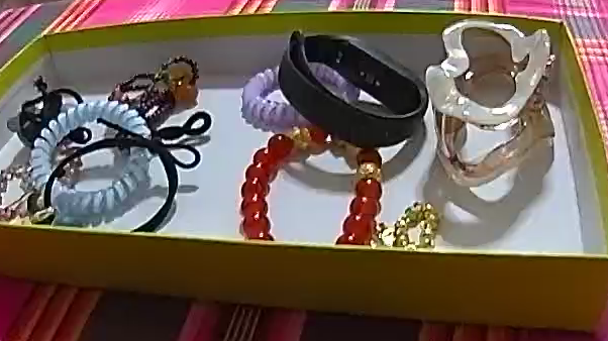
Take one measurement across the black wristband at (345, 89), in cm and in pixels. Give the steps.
Physical size ≈ 5.9 cm
Edge pixels: (282, 59), (418, 125)
Apparent size = sqrt((418 - 282)^2 + (125 - 59)^2) = 151 px
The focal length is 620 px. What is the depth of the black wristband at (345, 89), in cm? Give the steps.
Depth = focal length * physical size / apparent size = 620 * 5.9 / 151 = 24.2 cm
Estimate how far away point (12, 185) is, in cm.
26.5
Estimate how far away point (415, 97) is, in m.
0.250
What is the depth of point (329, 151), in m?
0.251
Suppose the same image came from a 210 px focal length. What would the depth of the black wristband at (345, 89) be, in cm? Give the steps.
Depth = focal length * physical size / apparent size = 210 * 5.9 / 151 = 8.2 cm
